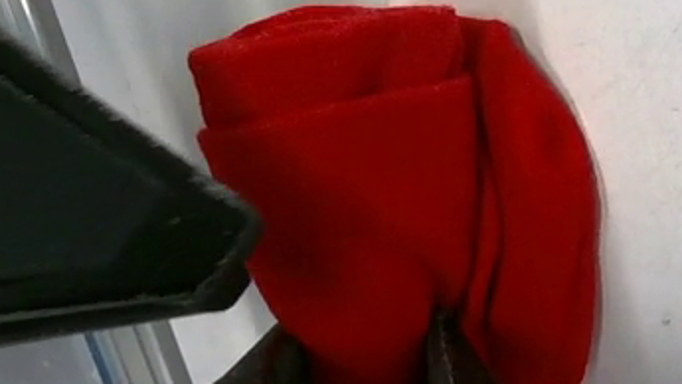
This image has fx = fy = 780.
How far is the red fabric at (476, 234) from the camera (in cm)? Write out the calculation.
Real span ≈ 5.5 cm
Edge pixels: (267, 301), (595, 197)
Apparent span = √((595 − 267)² + (301 − 197)²) = 344 px
Distance = focal length × real span ÷ apparent span = 780 × 5.5 ÷ 344 = 12.5 cm
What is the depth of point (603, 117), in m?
0.120
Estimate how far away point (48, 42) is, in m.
0.260
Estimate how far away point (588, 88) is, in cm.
12.0
